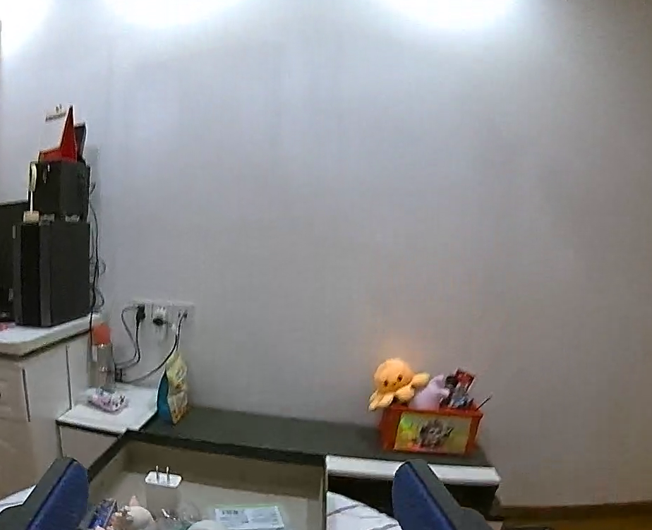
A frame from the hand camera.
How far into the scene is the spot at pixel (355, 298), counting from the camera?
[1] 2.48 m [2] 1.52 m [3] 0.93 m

[2]

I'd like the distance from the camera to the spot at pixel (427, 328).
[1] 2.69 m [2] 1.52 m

[2]

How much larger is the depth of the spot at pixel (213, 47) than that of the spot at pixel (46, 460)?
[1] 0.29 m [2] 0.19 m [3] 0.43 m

[3]

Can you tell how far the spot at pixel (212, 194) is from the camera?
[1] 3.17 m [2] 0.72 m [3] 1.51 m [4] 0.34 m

[3]

